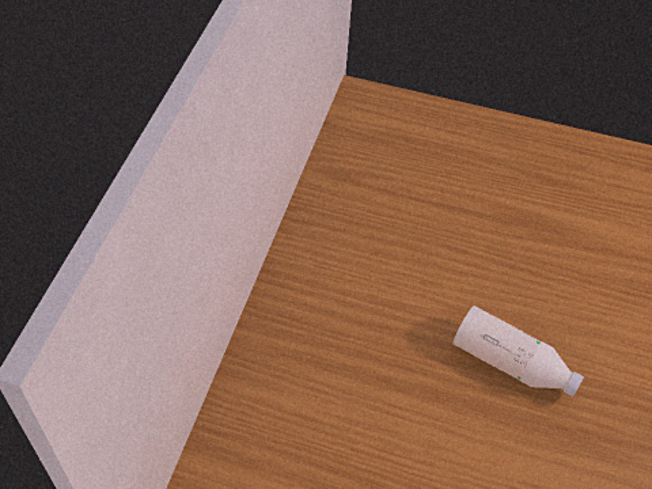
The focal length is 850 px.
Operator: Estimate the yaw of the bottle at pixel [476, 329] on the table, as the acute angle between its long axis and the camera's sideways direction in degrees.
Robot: 33
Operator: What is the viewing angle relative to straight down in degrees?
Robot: 37
